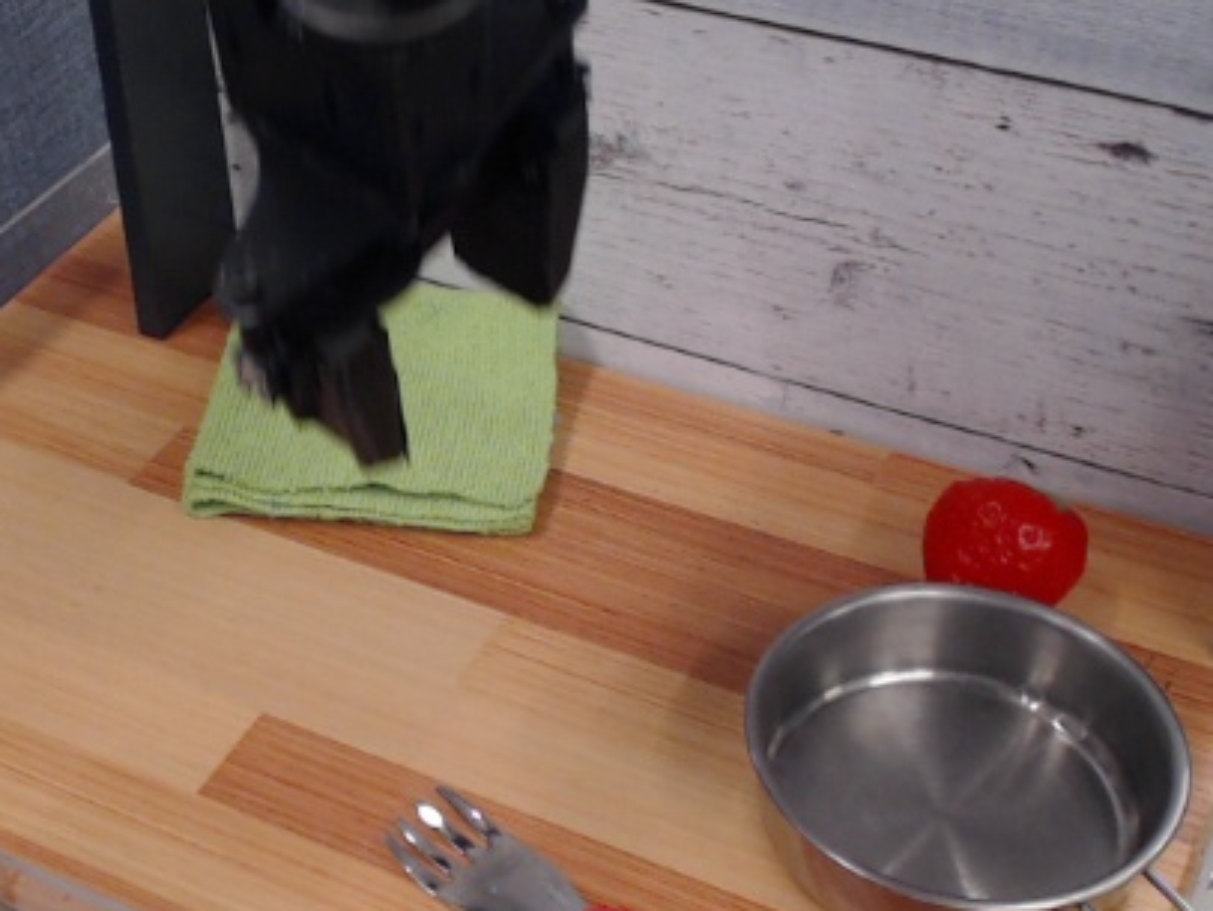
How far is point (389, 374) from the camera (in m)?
0.363
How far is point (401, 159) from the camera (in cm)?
33.0
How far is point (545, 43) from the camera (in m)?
0.359
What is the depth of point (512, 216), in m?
0.394
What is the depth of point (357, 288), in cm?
35.5
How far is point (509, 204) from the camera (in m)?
0.391
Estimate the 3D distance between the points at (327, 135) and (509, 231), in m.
0.070
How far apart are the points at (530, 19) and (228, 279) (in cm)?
8.5
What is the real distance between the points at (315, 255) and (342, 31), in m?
0.047
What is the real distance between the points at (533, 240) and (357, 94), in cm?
8.2
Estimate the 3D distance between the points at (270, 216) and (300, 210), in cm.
0.6
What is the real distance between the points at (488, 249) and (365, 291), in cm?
6.2
